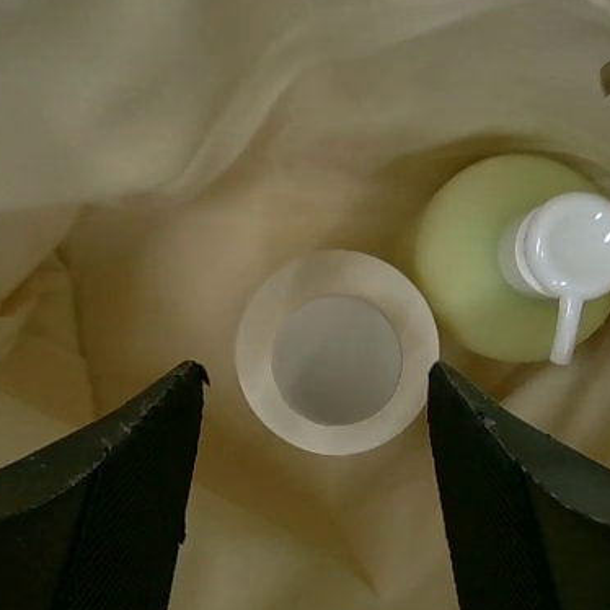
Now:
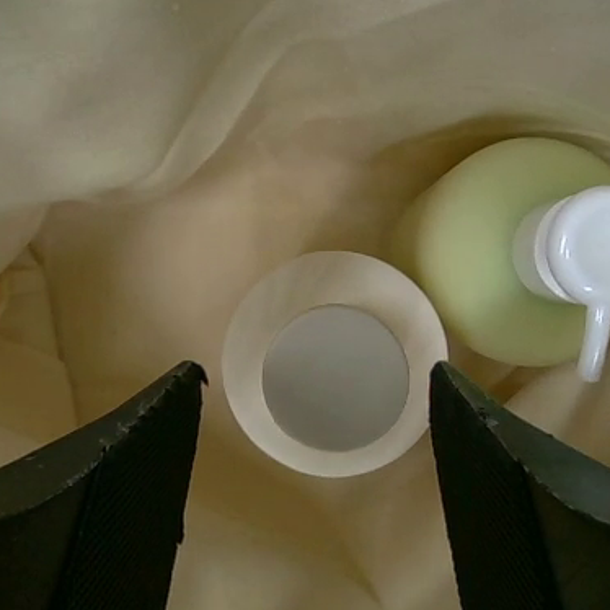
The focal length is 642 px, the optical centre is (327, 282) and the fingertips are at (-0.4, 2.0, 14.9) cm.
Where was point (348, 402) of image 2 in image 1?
[347, 380]
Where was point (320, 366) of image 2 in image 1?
[324, 347]
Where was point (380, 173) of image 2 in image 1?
[383, 187]
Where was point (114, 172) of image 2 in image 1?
[144, 175]
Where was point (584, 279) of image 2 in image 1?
[557, 274]
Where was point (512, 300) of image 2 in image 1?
[499, 299]
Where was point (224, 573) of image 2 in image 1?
[229, 550]
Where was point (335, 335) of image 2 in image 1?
[337, 320]
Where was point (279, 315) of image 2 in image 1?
[288, 302]
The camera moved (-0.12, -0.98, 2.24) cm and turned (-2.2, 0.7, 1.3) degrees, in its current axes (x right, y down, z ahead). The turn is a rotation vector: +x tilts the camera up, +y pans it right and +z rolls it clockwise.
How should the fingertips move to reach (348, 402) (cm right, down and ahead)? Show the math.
Same point in image 1: (347, 380)
Lens distortion: small
With the camera's turn undone = (347, 380) rotated by (2.2, -0.7, -1.3) degrees = (341, 354)
Disparity in y = 354 − 402 = -48 px
Pixels from centre = 354 − 282 = 72 px
Depth = (focal length × move down − pixels from centre × move ahead) ÷ disparity = (642 × (-0.98) − 72 × 2.24) ÷ (-48) = (-629.16 − 161.28) ÷ (-48) = -790.44 ÷ (-48) = 16.5 cm
Right of the camera = (x − centre x) × depth ÷ focal length = (348 − 327) × 16.5 ÷ 642 = 0.5 cm
Down from the camera = (y − centre y) × depth ÷ focal length = (402 − 282) × 16.5 ÷ 642 = 3.1 cm
Offset = (right, down, depth) − fingertips = (0.5, 3.1, 16.5) − (-0.4, 2.0, 14.9) = (0.9, 1.1, 1.6) cm
Between the fingers? no
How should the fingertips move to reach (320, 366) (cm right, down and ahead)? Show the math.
Same point in image 1: (324, 347)
Lens distortion: small
With the camera's turn undone = (324, 347) rotated by (2.2, -0.7, -1.3) degrees = (317, 322)
Disparity in y = 322 − 366 = -44 px
Pixels from centre = 322 − 282 = 40 px
Depth = (focal length × move down − pixels from centre × move ahead) ÷ disparity = (642 × (-0.98) − 40 × 2.24) ÷ (-44) = (-629.16 − 89.6) ÷ (-44) = -718.76 ÷ (-44) = 16.3 cm
Right of the camera = (x − centre x) × depth ÷ focal length = (320 − 327) × 16.3 ÷ 642 = -0.2 cm
Down from the camera = (y − centre y) × depth ÷ focal length = (366 − 282) × 16.3 ÷ 642 = 2.1 cm
Offset = (right, down, depth) − fingertips = (-0.2, 2.1, 16.3) − (-0.4, 2.0, 14.9) = (0.2, 0.1, 1.4) cm
Between the fingers? maybe
